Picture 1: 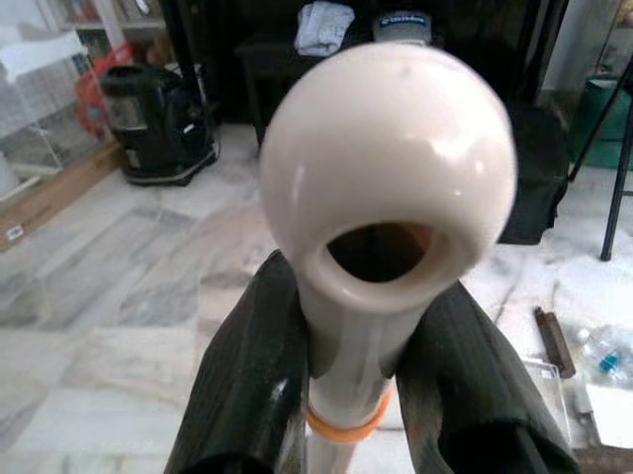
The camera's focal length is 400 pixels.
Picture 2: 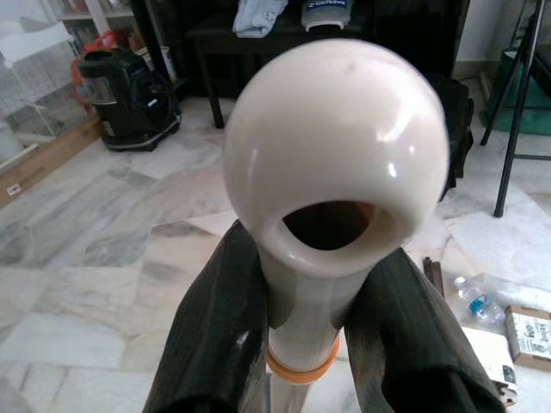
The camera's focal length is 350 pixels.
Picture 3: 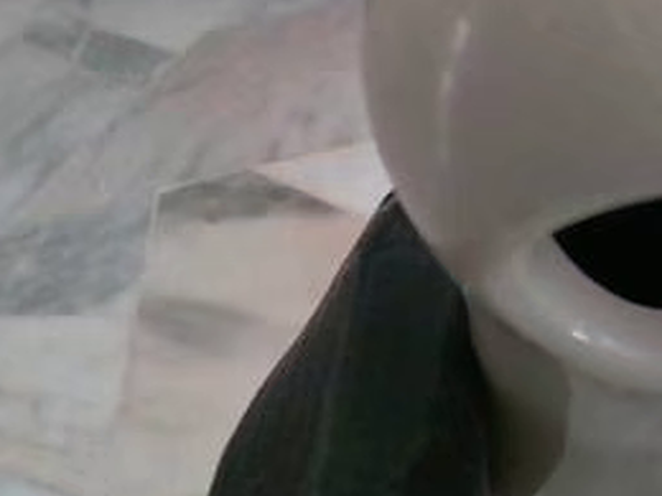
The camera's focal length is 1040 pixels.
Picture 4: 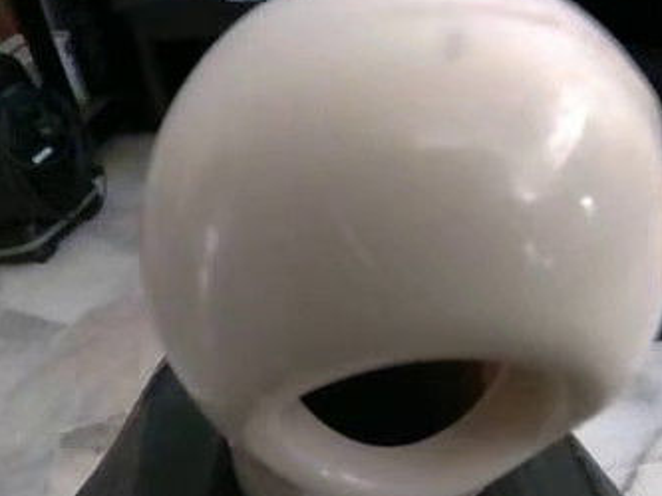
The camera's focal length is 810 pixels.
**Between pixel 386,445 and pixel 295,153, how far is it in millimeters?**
28

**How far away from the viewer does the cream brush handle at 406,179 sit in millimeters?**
51

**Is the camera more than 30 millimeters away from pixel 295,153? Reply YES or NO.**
YES.

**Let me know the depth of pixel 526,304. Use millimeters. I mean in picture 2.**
797

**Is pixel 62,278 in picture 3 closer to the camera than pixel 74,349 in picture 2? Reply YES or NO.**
NO.

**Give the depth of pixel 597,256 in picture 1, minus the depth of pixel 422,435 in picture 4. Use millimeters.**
1021

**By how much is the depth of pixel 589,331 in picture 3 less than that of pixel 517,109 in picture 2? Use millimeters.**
913

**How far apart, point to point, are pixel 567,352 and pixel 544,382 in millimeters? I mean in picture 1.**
87

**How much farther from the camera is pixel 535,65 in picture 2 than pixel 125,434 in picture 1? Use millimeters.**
154

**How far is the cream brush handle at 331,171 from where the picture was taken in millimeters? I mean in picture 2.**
57

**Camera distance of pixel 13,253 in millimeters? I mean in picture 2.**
1143

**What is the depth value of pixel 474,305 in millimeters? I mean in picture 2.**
812

